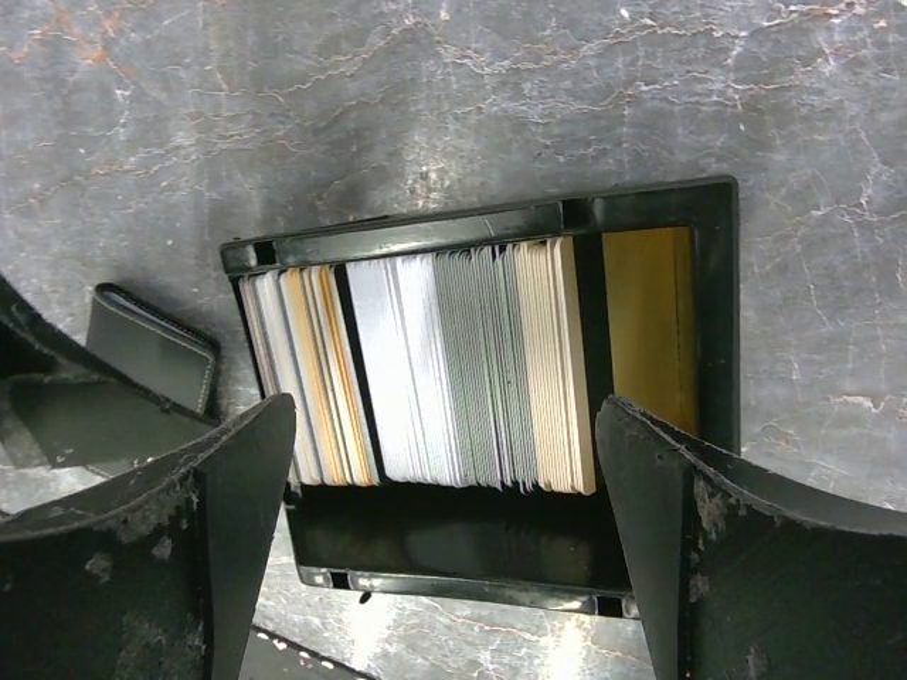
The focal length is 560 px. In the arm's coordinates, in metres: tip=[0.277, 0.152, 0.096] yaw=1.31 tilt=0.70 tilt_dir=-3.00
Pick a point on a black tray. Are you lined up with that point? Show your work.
Black tray: pixel (540, 548)
Where the gripper would land if lowered straight down: (481, 365)
Offset right in the picture ≈ 0.024 m
Offset up in the picture ≈ -0.058 m
Picture right, in the arm's axes = (cos(yaw), sin(yaw)) = (cos(1.31), sin(1.31)) = (0.258, 0.966)
Picture up, in the arm's axes = (-sin(yaw), cos(yaw)) = (-0.966, 0.258)
Move = offset right × picture right + offset up × picture up = 0.024 × (0.258, 0.966) + (-0.058) × (-0.966, 0.258) = (0.062, 0.008) m
Goal = tip + move = (0.277, 0.152) + (0.062, 0.008) = (0.339, 0.160) m
Distance to move = √(0.062² + 0.008²) = 0.063 m
Lined up (within 0.02 m)? 0.063 ≥ 0.02, so no
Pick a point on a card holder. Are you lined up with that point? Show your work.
Card holder: pixel (167, 357)
Where the gripper would land if lowered straight down: (481, 365)
Offset right in the picture ≈ -0.169 m
Offset up in the picture ≈ -0.019 m
Picture right, in the arm's axes = (cos(yaw), sin(yaw)) = (cos(1.31), sin(1.31)) = (0.258, 0.966)
Picture up, in the arm's axes = (-sin(yaw), cos(yaw)) = (-0.966, 0.258)
Move = offset right × picture right + offset up × picture up = -0.169 × (0.258, 0.966) + (-0.019) × (-0.966, 0.258) = (-0.025, -0.168) m
Goal = tip + move = (0.277, 0.152) + (-0.025, -0.168) = (0.252, -0.016) m
Distance to move = √((-0.025)² + (-0.168)²) = 0.170 m
Lined up (within 0.02 m)? 0.170 ≥ 0.02, so no
